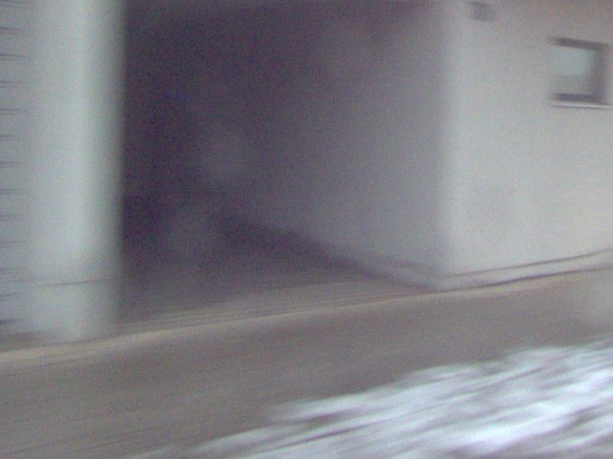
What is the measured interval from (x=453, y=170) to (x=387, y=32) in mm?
1582

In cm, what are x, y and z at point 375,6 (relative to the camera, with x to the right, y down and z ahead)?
(68, -207, 803)

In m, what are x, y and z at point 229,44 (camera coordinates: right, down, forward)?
(-0.99, -2.30, 10.94)

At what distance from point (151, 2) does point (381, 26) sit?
3.28 metres

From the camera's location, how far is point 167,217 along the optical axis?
11.3m

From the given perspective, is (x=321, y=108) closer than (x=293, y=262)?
No

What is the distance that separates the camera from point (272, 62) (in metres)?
9.97

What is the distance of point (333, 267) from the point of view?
26.2 ft

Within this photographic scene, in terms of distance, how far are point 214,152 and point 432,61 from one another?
15.4 ft

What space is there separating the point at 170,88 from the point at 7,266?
731 centimetres

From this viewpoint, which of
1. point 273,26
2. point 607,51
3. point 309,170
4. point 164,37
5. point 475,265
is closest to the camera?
point 475,265

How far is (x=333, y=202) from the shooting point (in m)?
8.86

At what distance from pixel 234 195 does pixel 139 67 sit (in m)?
3.61

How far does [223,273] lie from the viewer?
25.8 ft

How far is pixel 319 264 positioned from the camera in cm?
825

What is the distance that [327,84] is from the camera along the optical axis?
29.3 feet

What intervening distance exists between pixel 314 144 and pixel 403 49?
1836 mm

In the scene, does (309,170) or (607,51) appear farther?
(309,170)

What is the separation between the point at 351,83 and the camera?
8.50 m

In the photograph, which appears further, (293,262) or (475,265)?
(293,262)

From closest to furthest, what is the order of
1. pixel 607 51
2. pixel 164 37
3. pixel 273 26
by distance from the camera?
pixel 607 51
pixel 273 26
pixel 164 37

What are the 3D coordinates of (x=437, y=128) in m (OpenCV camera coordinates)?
(1.15, -0.84, 7.33)

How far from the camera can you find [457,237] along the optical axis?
7.31 m
